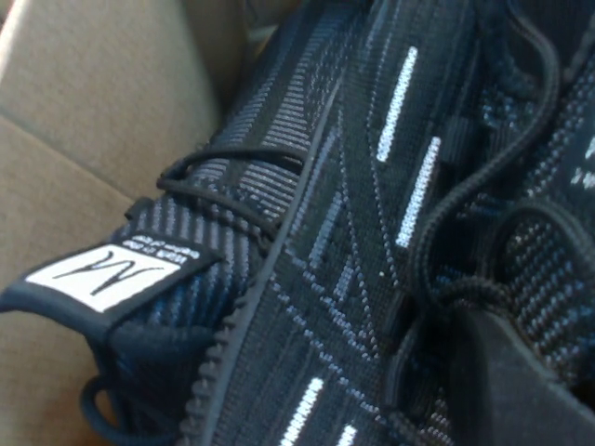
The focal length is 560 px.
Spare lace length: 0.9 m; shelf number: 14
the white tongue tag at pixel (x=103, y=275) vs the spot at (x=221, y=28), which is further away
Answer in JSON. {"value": "spot at (x=221, y=28)"}
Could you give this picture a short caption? A close-up of dark knit sneakers with black laces in a cardboard box.
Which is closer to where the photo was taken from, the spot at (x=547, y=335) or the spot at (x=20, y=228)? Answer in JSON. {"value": "spot at (x=547, y=335)"}
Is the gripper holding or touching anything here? No gripper can be clearly made out, so I can't tell whether it is holding or touching anything.
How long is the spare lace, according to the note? The spare lace is 0.9 m long.
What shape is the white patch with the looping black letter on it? Roughly rectangular
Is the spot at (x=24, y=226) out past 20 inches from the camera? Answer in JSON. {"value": false}
